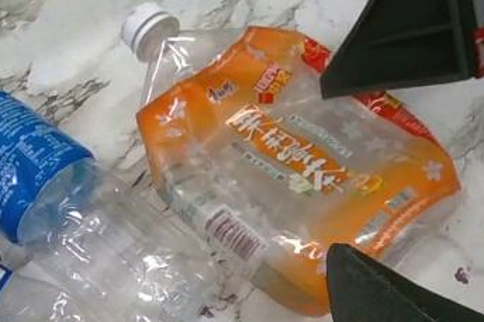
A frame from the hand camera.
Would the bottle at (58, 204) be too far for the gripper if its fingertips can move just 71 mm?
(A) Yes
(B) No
A
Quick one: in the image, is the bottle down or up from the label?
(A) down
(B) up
A
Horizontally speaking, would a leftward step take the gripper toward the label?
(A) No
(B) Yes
B
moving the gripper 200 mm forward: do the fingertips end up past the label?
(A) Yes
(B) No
A
